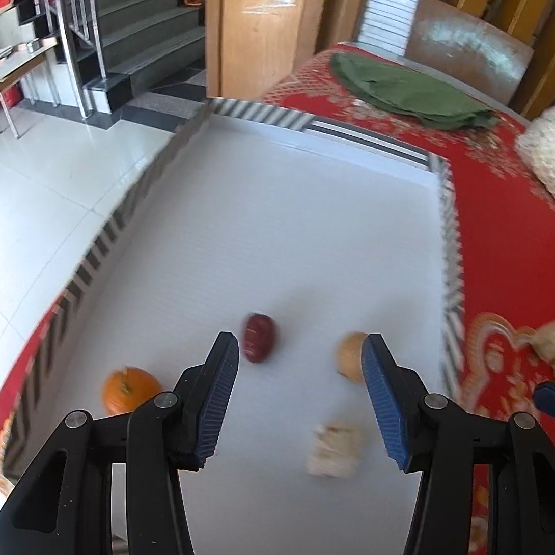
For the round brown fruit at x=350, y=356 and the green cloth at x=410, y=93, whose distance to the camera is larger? The green cloth, it's more distant.
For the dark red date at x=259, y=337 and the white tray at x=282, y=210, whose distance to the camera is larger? The white tray, it's more distant.
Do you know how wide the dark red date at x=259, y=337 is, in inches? Maybe 0.8 in.
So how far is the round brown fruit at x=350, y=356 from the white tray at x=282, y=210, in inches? I'd say 4.7 in.
